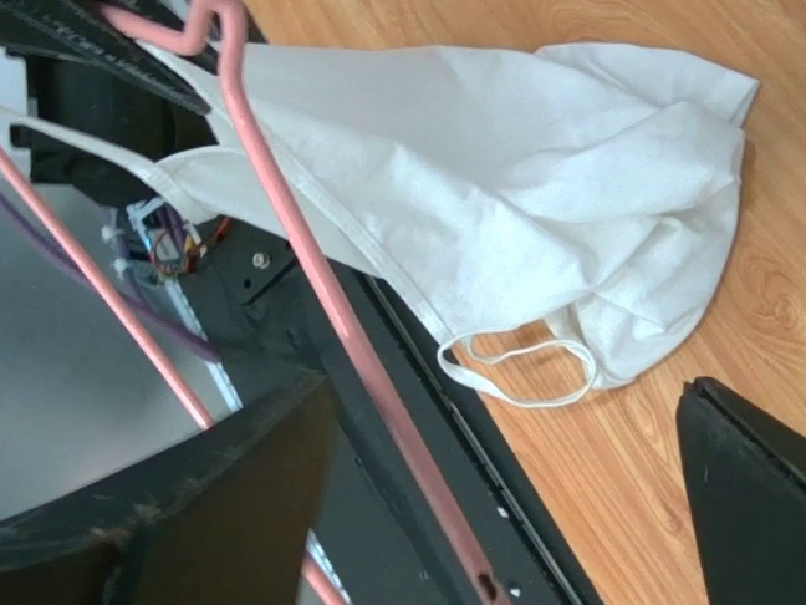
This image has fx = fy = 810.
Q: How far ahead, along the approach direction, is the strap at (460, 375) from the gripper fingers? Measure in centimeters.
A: 18.1 cm
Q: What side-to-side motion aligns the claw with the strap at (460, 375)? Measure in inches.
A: Left 1.0 in
